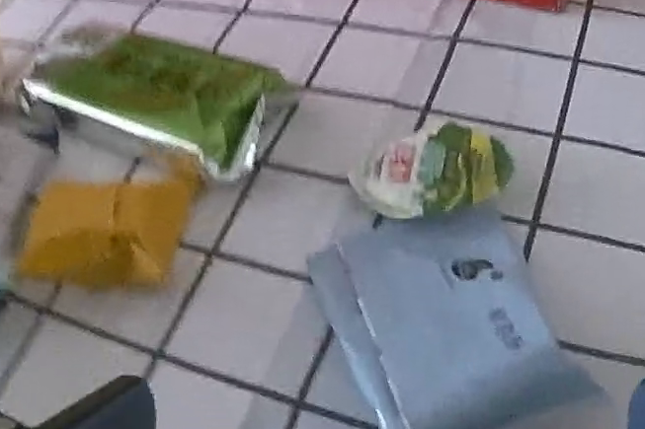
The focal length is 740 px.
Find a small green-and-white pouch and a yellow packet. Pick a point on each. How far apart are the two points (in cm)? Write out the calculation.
Small green-and-white pouch: at (434, 168), depth ~ 22.0 cm
Yellow packet: at (105, 226), depth ~ 20.9 cm
Offset in the image plane ~ 10.0 cm
Depth offset = 22.0 - 20.9 = 1.1 cm
Total distance = sqrt(offset in the image plane**2 + depth offset**2) = sqrt(10.0**2 + 1.1**2) = 10.1 cm
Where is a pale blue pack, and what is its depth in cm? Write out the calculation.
Position in the image: (460, 330)
Opposite edges: (350, 373), (530, 283)
Span in the image = sqrt((530 - 350)**2 + (373 - 283)**2) = 201 px
True span ~ 5.2 cm
Distance from the camera = focal length * true span / span in the image = 740 * 5.2 / 201 = 19.1 cm
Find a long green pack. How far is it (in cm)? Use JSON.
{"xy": [163, 93], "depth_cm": 24.7}
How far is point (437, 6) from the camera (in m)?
0.292
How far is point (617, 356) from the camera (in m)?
0.196
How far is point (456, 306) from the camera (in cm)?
18.9
